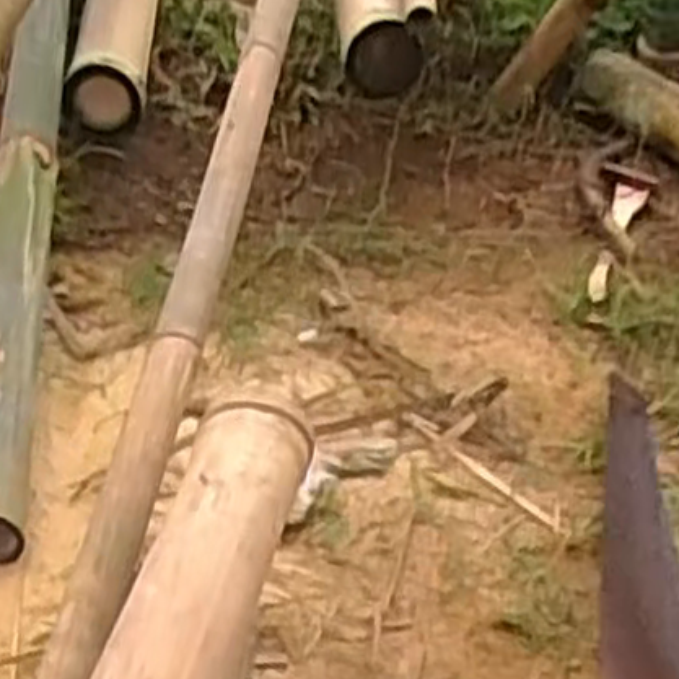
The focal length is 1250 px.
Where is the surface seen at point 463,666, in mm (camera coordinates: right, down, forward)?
(81, 213, 808)

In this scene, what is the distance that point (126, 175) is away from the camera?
123.4 centimetres

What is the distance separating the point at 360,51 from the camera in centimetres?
121.4

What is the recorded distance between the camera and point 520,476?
956 millimetres

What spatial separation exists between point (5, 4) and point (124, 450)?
499 millimetres

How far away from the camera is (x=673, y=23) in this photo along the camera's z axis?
4.348ft

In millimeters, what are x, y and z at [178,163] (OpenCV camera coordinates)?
(-161, -175, 1256)

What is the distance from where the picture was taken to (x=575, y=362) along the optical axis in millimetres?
1063

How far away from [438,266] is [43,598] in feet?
1.688

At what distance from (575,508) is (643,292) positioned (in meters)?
0.248

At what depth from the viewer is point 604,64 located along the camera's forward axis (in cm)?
133.2

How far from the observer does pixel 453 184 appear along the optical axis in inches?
50.21

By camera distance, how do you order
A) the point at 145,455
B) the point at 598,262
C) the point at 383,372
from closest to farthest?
1. the point at 145,455
2. the point at 383,372
3. the point at 598,262

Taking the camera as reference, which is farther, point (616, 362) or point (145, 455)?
point (616, 362)

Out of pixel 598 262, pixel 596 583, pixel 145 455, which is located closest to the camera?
pixel 145 455

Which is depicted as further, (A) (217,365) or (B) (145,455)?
(A) (217,365)

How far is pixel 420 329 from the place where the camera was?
3.557 feet

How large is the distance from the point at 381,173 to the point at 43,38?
1.184 ft

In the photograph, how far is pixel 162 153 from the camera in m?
1.253

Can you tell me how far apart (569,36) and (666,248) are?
0.261 meters

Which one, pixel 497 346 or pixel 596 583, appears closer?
pixel 596 583

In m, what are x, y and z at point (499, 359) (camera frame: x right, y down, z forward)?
(0.133, 0.017, 1.060)

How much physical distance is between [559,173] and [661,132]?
115 mm
